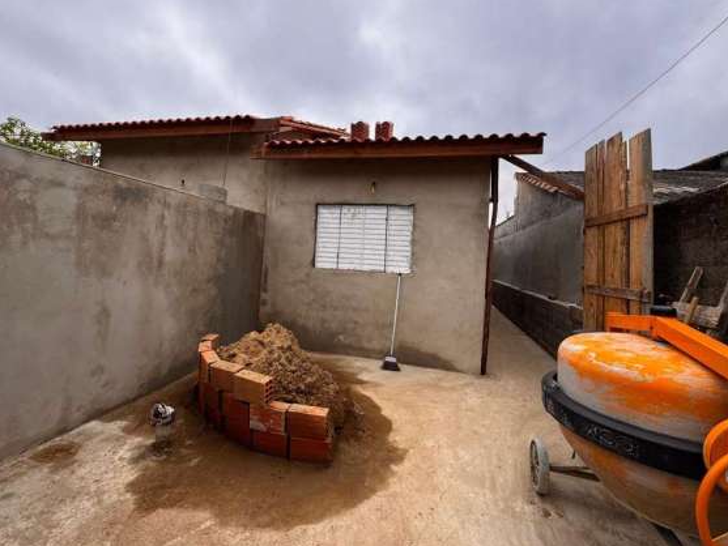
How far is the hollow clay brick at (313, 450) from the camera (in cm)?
278.7
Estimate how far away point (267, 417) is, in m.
2.848
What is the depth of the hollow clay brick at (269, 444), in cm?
287.1
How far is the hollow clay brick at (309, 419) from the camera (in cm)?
277.0
